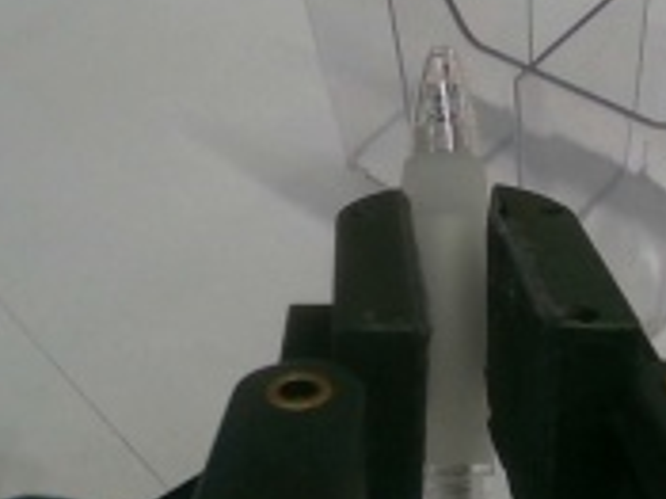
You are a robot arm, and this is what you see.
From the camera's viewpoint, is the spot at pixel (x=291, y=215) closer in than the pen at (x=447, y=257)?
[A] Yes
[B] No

B

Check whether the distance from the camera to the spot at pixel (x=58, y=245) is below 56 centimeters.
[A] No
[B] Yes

B

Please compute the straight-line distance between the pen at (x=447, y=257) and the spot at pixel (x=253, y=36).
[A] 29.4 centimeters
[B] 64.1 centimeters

A

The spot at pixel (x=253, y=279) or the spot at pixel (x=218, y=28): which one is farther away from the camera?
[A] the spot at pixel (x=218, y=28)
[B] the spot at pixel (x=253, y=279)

A

